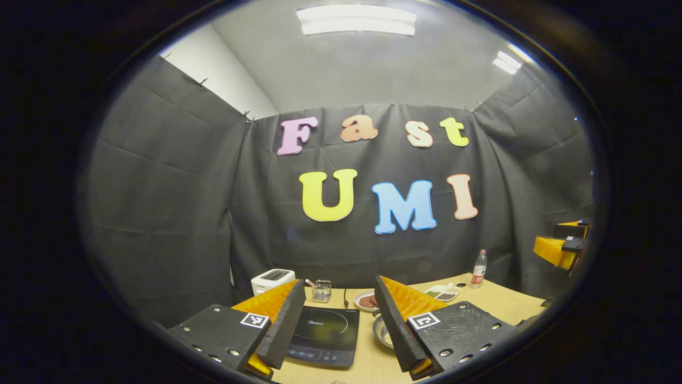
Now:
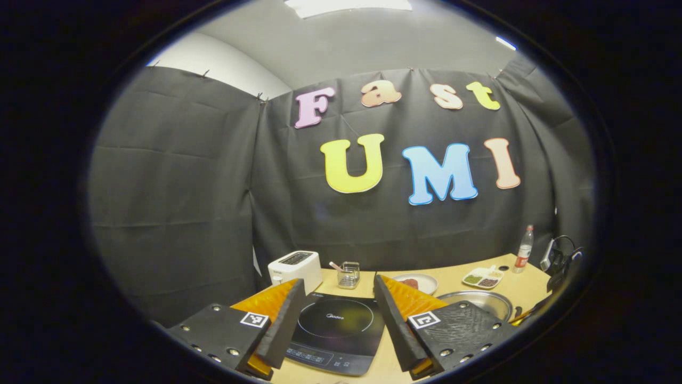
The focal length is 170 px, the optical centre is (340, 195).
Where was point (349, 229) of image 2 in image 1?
[320, 252]
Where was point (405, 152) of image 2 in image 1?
[374, 188]
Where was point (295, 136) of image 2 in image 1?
[277, 163]
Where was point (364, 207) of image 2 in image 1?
[335, 233]
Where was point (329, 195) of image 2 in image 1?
[304, 221]
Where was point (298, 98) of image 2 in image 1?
[283, 124]
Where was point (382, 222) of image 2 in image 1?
[350, 247]
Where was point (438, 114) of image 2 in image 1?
[408, 151]
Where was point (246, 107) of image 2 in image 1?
[232, 124]
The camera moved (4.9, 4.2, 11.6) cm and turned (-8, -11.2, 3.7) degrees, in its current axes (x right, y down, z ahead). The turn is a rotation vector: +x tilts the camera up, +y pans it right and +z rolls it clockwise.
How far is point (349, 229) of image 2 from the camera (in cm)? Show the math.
In image 1: (320, 252)
Lens distortion: too large to triangulate
Estimated depth ≈ 88.7 cm
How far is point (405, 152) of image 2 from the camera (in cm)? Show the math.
In image 1: (374, 188)
Lens distortion: too large to triangulate
Estimated depth ≈ 81.6 cm
